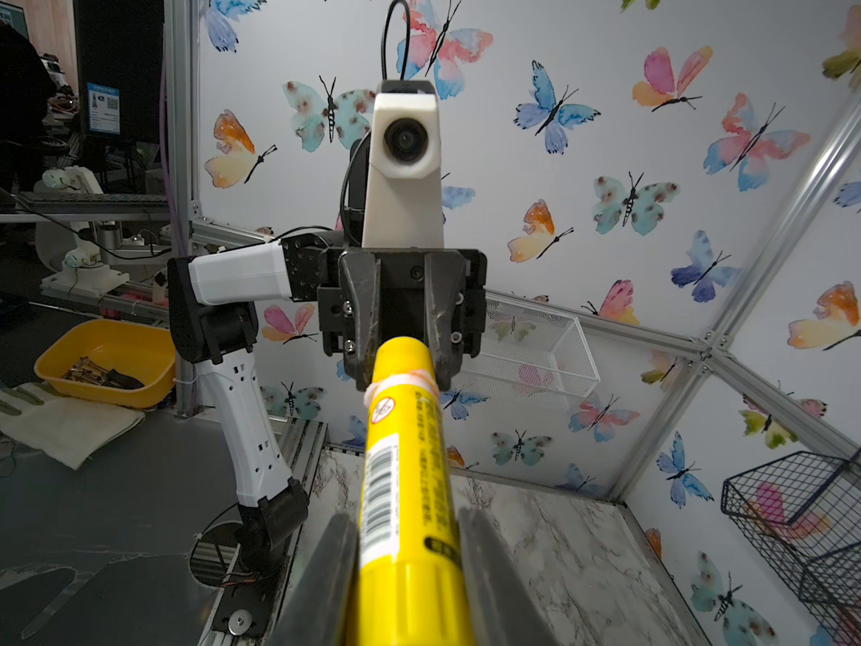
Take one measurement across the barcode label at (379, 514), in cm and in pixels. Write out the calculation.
Real size ≈ 2.6 cm
Opposite edges: (379, 440), (379, 557)
Size in pixels = 557 - 440 = 117 px
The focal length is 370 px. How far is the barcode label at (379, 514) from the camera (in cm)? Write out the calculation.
Distance from the camera = focal length · real size / size in pixels = 370 · 2.6 / 117 = 8.2 cm
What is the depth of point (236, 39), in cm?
54.4
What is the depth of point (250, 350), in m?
0.498
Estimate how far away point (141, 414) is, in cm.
73.2
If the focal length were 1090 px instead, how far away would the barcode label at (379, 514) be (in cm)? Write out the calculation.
Distance from the camera = focal length · real size / size in pixels = 1090 · 2.6 / 117 = 24.2 cm
